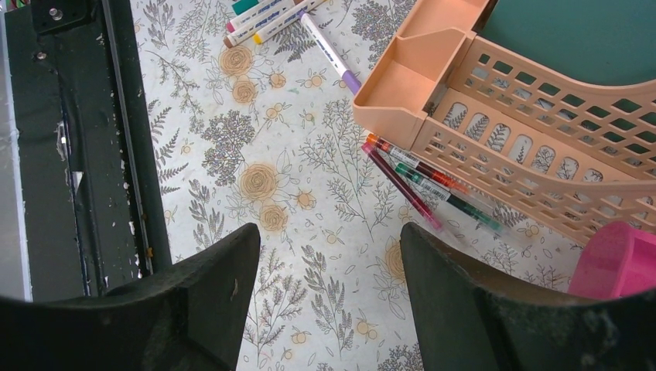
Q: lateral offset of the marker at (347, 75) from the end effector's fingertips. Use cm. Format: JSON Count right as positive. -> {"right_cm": 1.8}
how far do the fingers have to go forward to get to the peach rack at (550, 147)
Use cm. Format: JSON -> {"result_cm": 16.1}
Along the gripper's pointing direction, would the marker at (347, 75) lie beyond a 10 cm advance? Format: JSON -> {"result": true}
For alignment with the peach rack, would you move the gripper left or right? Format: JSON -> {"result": "right"}
